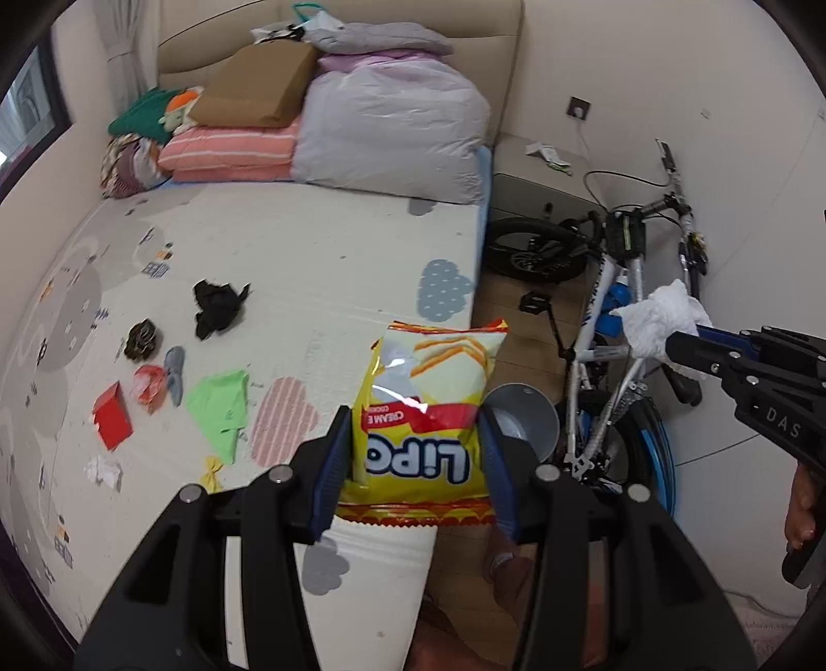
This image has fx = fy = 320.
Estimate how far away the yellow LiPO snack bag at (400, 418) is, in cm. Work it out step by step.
Physical size ≈ 4.2 cm
Endpoints: (352, 414), (476, 425)
Size in pixels = √((476 - 352)² + (425 - 414)²) = 124 px
Depth = focal length · physical size / size in pixels = 320 · 4.2 / 124 = 10.8 cm
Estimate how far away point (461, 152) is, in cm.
66.9
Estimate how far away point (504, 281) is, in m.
1.299
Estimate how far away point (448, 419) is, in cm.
9.9
